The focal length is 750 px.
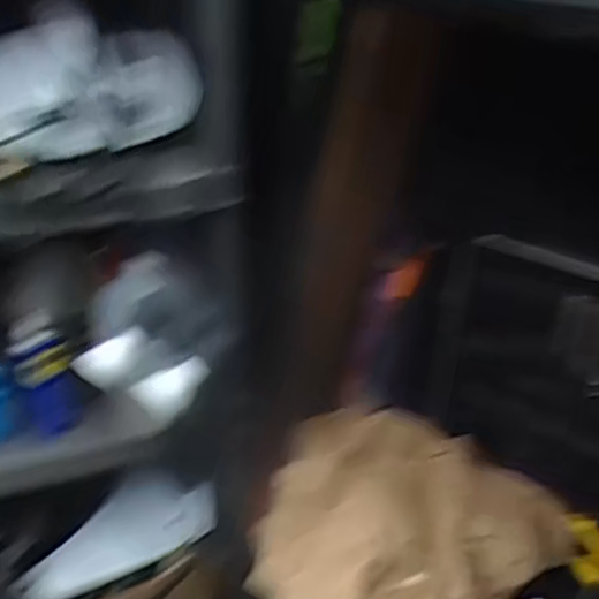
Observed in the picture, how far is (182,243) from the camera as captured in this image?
1.109 m

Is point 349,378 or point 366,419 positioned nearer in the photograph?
point 366,419

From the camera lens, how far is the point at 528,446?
121.7cm

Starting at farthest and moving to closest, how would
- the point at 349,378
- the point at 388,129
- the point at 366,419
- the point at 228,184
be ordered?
the point at 349,378, the point at 366,419, the point at 228,184, the point at 388,129

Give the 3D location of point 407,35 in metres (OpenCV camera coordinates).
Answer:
(0.098, -0.241, 0.686)

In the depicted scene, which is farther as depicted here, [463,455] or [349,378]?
[349,378]

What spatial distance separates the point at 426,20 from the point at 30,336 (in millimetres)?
735

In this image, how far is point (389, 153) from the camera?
93.3 cm

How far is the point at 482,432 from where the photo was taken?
48.98 inches

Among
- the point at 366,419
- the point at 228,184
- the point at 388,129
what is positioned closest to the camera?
the point at 388,129

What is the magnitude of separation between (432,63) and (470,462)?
702 mm

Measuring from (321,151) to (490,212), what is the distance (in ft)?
0.869

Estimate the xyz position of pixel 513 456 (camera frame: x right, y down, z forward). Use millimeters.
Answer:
(356, 262, 1221)

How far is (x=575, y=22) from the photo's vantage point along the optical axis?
1.896 ft

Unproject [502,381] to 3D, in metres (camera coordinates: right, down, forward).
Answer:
(0.345, 0.140, 1.251)

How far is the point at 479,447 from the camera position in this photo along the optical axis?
1.221 metres

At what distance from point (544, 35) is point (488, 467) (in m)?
0.774

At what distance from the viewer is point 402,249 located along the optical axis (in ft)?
3.821

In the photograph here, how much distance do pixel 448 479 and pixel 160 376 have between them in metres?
0.519

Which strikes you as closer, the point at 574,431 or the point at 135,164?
the point at 135,164

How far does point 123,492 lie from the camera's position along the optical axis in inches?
49.49

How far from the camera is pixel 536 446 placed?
1.212 metres

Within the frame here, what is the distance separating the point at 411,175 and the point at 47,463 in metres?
0.725
